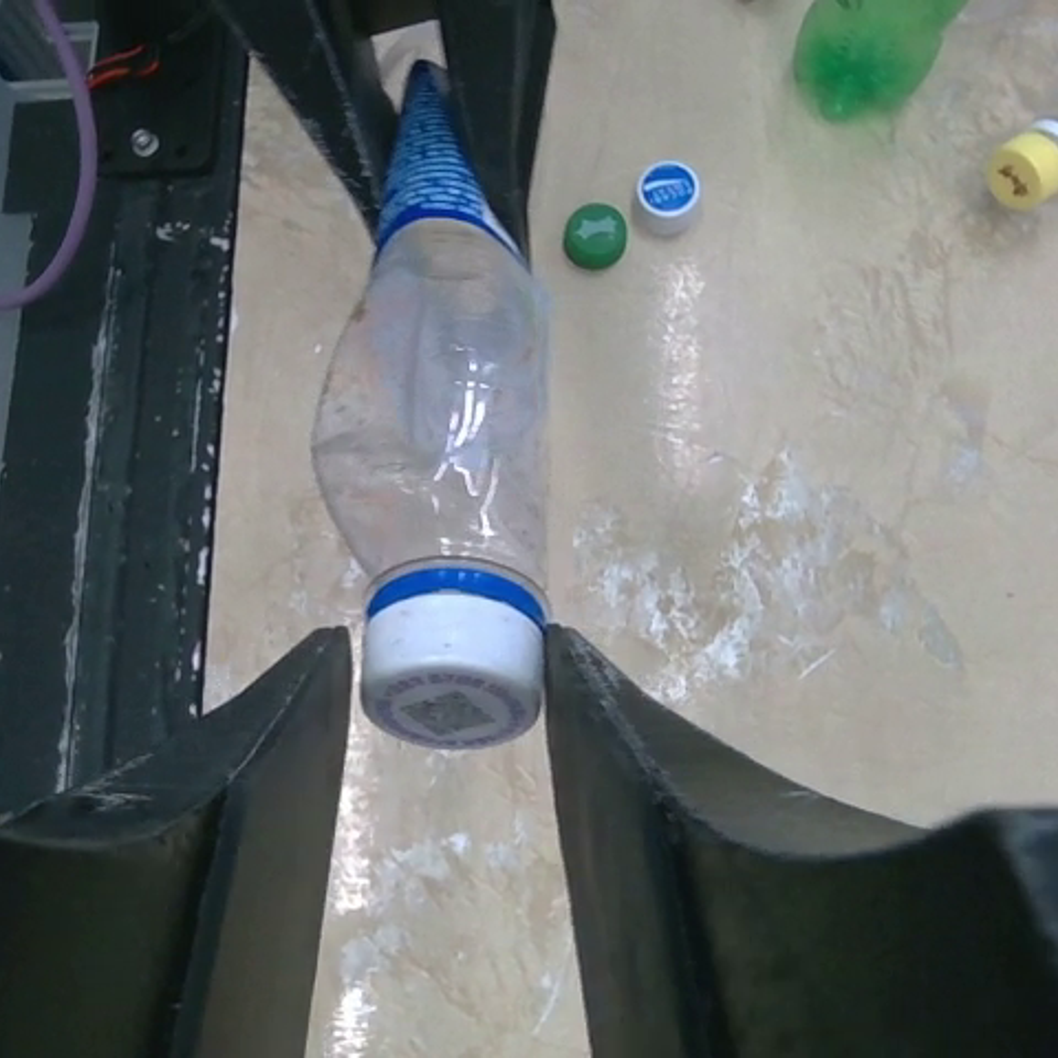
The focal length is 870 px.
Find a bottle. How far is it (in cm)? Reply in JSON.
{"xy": [428, 424], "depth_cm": 15.1}
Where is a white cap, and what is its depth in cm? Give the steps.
Location: (668, 186)
Opposite edges: (667, 162), (667, 234)
Size in pixels = 234 - 162 = 72 px
True size: about 3.3 cm
Distance from the camera = focal length * true size / size in pixels = 870 * 3.3 / 72 = 39.9 cm
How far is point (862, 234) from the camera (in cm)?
40.4
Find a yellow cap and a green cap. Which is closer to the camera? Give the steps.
Yellow cap: at (1028, 170), depth: about 35.7 cm
Green cap: at (596, 230), depth: about 40.5 cm
Depths: 35.7 < 40.5
Closer: yellow cap
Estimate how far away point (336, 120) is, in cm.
18.5
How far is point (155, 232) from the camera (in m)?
0.45
